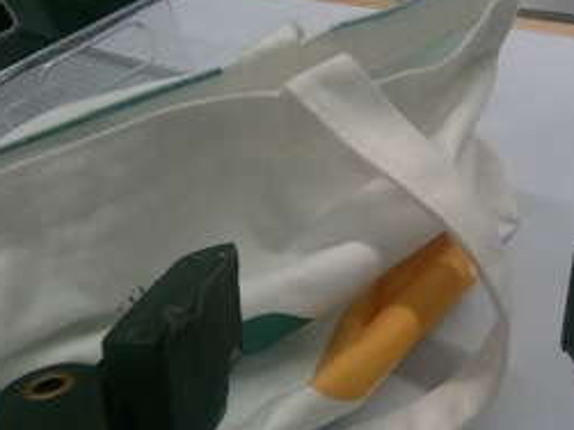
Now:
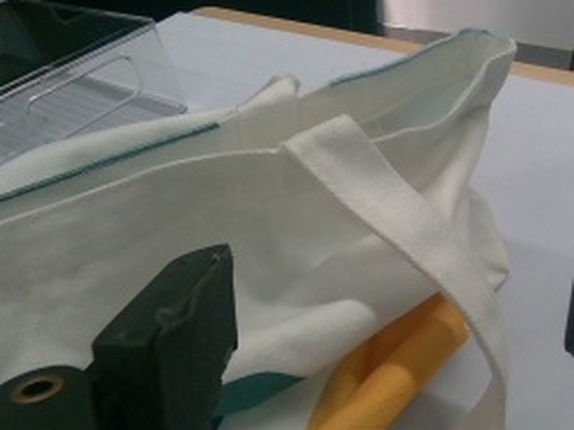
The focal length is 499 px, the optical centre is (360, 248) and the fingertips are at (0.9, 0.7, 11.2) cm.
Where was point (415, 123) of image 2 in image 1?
[419, 65]
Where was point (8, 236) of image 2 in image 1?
[20, 181]
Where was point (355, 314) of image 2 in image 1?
[361, 256]
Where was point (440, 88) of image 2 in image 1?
[447, 34]
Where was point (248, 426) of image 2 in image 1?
[259, 371]
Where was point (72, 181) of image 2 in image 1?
[79, 128]
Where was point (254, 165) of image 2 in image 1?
[257, 109]
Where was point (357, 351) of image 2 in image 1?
[365, 291]
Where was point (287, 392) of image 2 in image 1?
[295, 334]
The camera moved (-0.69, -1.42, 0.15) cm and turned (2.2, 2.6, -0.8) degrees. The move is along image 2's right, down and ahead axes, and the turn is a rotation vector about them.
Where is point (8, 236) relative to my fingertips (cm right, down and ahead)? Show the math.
Match in image 1: (20, 181)
Lens distortion: small
Without the rotation = (20, 181) rotated by (-2.2, -2.6, 0.8) degrees = (-12, 194)
Shift in y = 194 − 236 = -42 px
Pixels from centre = 194 − 248 = -54 px
Depth = (focal length × move down − pixels from centre × move ahead) ÷ shift = (499 × (-1.42) − (-54) × 0.15) ÷ (-42) = (-708.58 − (-8.1)) ÷ (-42) = -700.48 ÷ (-42) = 16.7 cm
Right of the camera = (x − centre x) × depth ÷ focal length = (8 − 360) × 16.7 ÷ 499 = -11.8 cm
Down from the camera = (y − centre y) × depth ÷ focal length = (236 − 248) × 16.7 ÷ 499 = -0.4 cm
Offset = (right, down, depth) − fingertips = (-11.8, -0.4, 16.7) − (0.9, 0.7, 11.2) = (-12.7, -1.1, 5.5) cm
Between the fingers? no
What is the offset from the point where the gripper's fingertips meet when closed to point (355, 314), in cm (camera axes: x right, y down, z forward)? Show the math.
Match in image 1: (361, 256)
Lens distortion: small
Without the rotation = (361, 256) rotated by (-2.2, -2.6, 0.8) degrees = (338, 275)
Shift in y = 275 − 314 = -39 px
Pixels from centre = 275 − 248 = 27 px
Depth = (focal length × move down − pixels from centre × move ahead) ÷ shift = (499 × (-1.42) − 27 × 0.15) ÷ (-39) = (-708.58 − 4.05) ÷ (-39) = -712.63 ÷ (-39) = 18.3 cm
Right of the camera = (x − centre x) × depth ÷ focal length = (355 − 360) × 18.3 ÷ 499 = -0.2 cm
Down from the camera = (y − centre y) × depth ÷ focal length = (314 − 248) × 18.3 ÷ 499 = 2.4 cm
Offset = (right, down, depth) − fingertips = (-0.2, 2.4, 18.3) − (0.9, 0.7, 11.2) = (-1.1, 1.7, 7.1) cm
Between the fingers? no
